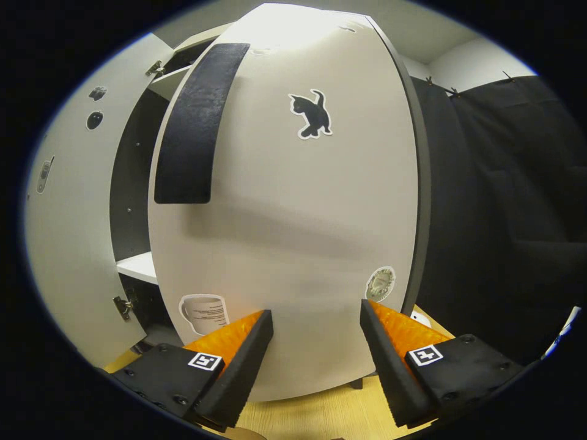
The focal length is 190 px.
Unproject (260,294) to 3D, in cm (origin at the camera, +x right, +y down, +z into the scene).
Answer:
(-2.8, 6.7, 13.6)

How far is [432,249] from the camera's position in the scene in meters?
0.547

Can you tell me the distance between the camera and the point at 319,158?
142 mm

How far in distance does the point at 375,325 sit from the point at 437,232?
66.7 cm

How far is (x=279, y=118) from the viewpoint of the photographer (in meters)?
0.129

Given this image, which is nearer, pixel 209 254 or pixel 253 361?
pixel 253 361

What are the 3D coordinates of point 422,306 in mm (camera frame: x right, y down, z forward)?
(554, 415, 556)

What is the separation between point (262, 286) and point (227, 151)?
120 mm

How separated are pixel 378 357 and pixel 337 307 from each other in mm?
90

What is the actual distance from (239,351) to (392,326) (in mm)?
97

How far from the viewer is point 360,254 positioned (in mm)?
160

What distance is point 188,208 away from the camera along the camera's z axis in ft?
0.384

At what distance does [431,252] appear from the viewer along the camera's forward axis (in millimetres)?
549

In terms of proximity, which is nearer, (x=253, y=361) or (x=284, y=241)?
(x=253, y=361)

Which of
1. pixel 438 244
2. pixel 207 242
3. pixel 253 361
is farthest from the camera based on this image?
pixel 438 244

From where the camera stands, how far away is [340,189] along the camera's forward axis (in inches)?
5.90

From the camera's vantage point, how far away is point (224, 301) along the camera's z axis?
127 millimetres

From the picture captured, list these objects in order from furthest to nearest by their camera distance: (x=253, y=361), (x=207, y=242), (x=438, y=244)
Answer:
(x=438, y=244) > (x=207, y=242) > (x=253, y=361)

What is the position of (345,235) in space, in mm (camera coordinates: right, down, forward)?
(44, 15, 154)

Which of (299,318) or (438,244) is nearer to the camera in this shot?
(299,318)

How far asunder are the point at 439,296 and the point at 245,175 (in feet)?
2.872

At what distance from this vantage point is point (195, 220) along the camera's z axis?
11.9 centimetres

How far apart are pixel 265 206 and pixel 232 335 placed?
0.345 feet
